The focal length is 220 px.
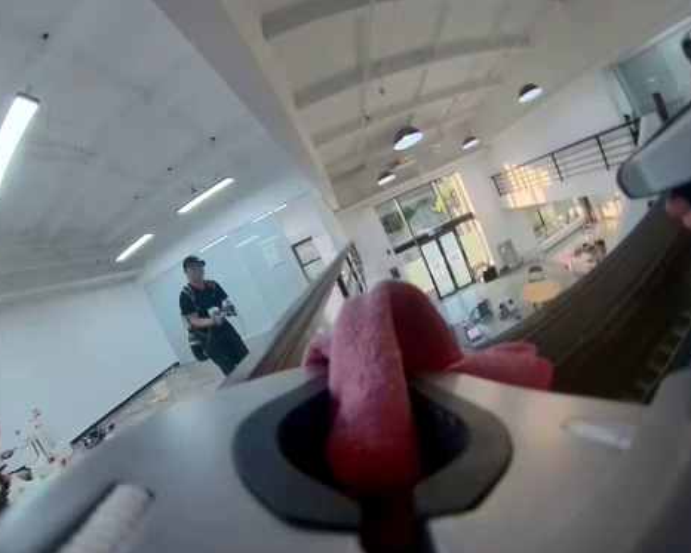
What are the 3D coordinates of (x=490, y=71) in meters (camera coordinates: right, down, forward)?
(3.637, -5.103, 3.559)

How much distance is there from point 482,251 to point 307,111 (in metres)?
7.770

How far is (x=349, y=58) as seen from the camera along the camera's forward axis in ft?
8.396

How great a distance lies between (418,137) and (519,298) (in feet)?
18.176

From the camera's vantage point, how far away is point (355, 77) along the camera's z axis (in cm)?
296.2

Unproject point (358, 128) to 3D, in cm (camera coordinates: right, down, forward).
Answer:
(25.9, -340.3, 444.8)

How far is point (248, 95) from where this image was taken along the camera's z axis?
1.001 metres

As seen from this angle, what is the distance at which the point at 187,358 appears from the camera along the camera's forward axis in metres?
5.126

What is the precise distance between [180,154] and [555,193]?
904.3 cm

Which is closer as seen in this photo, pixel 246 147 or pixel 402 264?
pixel 246 147

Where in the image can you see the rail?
(625, 312)

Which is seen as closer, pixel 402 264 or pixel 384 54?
pixel 384 54

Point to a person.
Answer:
[212,315]

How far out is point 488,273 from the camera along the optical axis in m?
7.568

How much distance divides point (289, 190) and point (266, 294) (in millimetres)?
2345

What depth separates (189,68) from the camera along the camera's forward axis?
5.355 ft

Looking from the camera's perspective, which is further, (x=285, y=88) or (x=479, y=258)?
(x=479, y=258)

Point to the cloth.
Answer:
[380,368]

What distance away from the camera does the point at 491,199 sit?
7157 mm

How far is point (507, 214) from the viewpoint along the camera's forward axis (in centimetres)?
720.4
